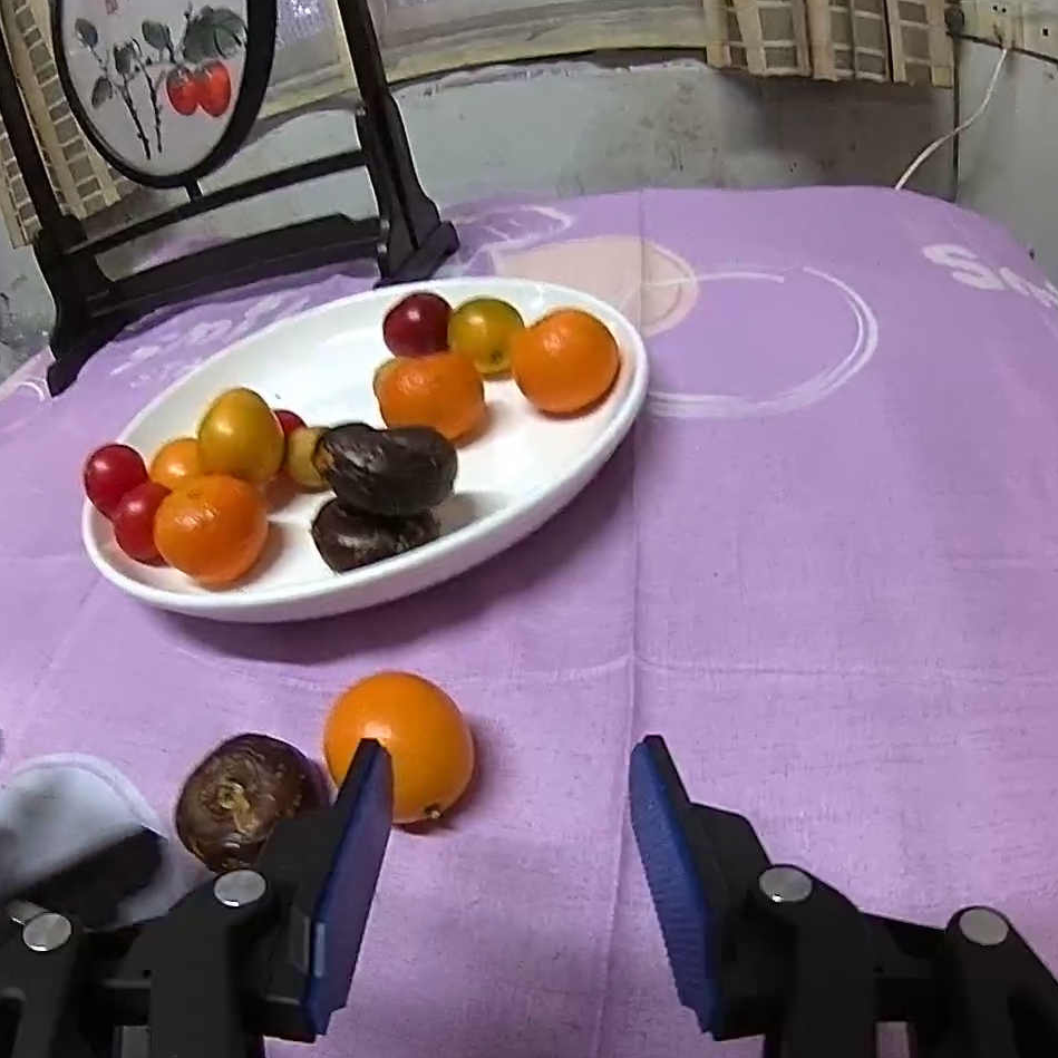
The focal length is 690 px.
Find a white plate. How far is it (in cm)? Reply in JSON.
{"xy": [317, 360], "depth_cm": 36.7}
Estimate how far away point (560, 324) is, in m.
0.268
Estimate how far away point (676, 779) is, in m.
0.105
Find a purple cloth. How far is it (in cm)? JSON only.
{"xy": [937, 602], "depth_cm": 18.3}
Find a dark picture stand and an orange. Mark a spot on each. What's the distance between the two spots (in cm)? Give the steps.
Dark picture stand: pixel (410, 240), depth ~ 44.4 cm
Orange: pixel (404, 712), depth ~ 16.3 cm
Difference across the image ~ 28.2 cm
Depth difference = 44.4 - 16.3 = 28.1 cm
Straight-line distance = sqrt(difference across the image**2 + depth difference**2) = sqrt(28.2**2 + 28.1**2) = 39.8 cm
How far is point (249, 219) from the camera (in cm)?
105.4
